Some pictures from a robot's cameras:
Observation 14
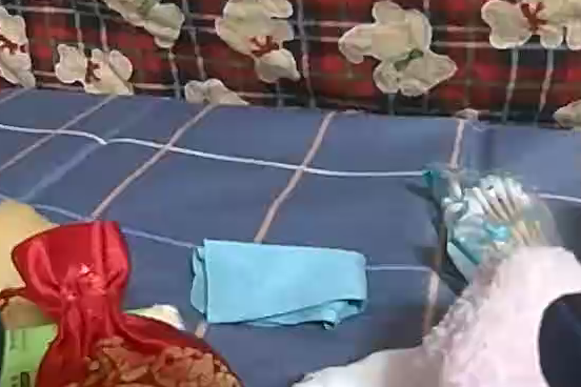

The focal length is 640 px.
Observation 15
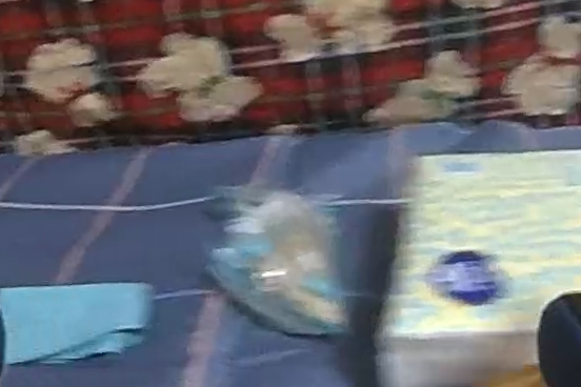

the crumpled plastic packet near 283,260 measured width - 55 millimeters
